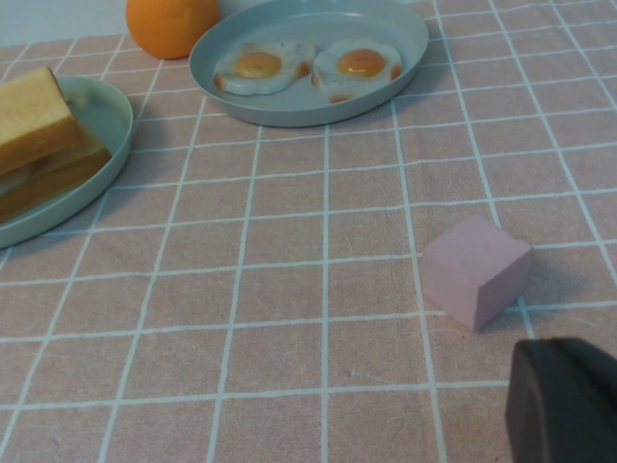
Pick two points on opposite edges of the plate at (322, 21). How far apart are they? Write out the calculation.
Actual size ~ 18.1 cm
Edges: (189, 63), (418, 63)
Apparent size = 418 - 189 = 229 px
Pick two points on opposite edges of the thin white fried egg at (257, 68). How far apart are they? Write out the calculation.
Actual size ~ 7.8 cm
Edges: (214, 71), (311, 65)
Apparent size = sqrt((311 - 214)**2 + (71 - 65)**2) = 97 px
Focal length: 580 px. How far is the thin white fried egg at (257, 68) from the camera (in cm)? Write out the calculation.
Depth = focal length * actual size / apparent size = 580 * 7.8 / 97 = 46.6 cm
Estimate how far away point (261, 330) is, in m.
0.293
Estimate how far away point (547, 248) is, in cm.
31.0
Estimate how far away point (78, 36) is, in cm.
57.0
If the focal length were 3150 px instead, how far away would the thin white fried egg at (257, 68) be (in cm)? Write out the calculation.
Depth = focal length * actual size / apparent size = 3150 * 7.8 / 97 = 253.3 cm
